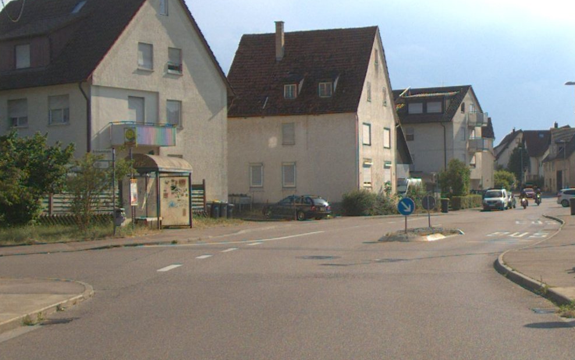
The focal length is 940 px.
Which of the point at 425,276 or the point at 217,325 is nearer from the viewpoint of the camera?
the point at 217,325

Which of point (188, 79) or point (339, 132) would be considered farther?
point (339, 132)

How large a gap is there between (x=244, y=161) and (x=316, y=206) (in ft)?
33.1

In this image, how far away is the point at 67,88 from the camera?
4649 cm

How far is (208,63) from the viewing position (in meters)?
51.4

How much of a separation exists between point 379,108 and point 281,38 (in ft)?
28.1

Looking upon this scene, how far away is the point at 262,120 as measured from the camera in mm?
65295

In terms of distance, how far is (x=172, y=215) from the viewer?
38.3m

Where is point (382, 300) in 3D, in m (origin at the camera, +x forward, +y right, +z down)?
(12.69, 1.29, 1.56)

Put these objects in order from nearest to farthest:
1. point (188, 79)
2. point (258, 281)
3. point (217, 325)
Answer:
point (217, 325)
point (258, 281)
point (188, 79)

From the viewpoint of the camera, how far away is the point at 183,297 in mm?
13796

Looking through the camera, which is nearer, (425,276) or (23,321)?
(23,321)

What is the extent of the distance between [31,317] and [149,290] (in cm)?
305

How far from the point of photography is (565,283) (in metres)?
13.7

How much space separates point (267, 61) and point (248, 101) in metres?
3.94

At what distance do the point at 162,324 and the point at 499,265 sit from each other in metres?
10.1

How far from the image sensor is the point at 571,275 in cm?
1506

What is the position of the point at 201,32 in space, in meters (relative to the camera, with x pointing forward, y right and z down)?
(50.82, -4.53, -7.45)

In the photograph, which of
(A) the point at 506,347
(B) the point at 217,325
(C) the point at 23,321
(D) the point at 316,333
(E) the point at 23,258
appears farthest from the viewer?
(E) the point at 23,258

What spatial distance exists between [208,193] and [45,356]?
42.0 metres

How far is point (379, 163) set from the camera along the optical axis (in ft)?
222

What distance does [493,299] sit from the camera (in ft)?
42.0

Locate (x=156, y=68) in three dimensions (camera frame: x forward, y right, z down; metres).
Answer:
(48.53, -6.54, -5.37)
